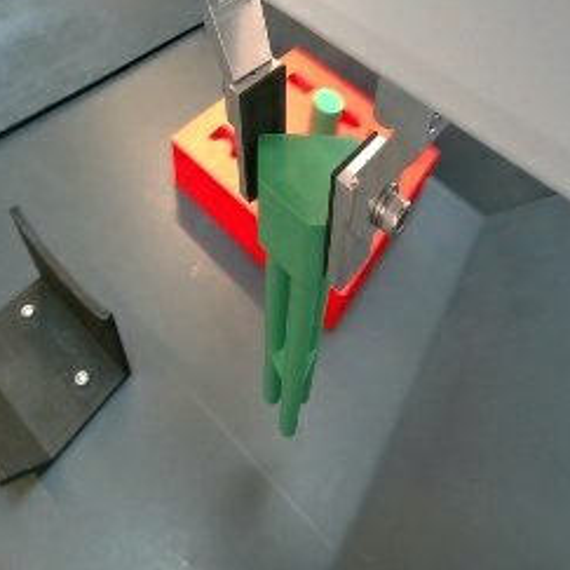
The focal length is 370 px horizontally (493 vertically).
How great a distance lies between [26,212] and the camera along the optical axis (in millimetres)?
384

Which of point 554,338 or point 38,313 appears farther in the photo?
point 38,313

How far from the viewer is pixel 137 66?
52.5 centimetres

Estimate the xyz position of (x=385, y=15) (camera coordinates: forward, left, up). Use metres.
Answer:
(0.072, -0.020, 0.040)

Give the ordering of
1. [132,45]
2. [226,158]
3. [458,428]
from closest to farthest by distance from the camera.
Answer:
[458,428], [226,158], [132,45]

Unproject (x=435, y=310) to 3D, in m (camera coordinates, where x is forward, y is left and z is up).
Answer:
(0.408, -0.168, -0.022)

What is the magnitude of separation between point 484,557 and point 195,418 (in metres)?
0.22

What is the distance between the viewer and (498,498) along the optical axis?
0.791 ft

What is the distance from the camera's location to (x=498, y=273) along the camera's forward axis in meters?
0.40

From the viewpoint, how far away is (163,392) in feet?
1.05

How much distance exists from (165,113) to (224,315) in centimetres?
25.1

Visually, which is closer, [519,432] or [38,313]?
[519,432]

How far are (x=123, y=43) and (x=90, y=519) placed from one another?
0.46 m

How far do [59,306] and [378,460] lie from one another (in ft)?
1.01

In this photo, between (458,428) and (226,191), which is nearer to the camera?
(458,428)

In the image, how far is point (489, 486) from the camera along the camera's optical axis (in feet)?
0.82

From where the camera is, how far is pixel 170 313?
35.6 centimetres

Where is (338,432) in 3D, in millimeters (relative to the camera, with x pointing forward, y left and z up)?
(328, -49, -100)

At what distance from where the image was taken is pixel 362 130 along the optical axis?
0.45 metres

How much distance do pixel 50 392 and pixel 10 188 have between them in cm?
20.4

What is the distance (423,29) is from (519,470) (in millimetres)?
259

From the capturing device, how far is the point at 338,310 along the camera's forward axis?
1.163 ft

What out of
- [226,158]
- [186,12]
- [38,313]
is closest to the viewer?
[38,313]
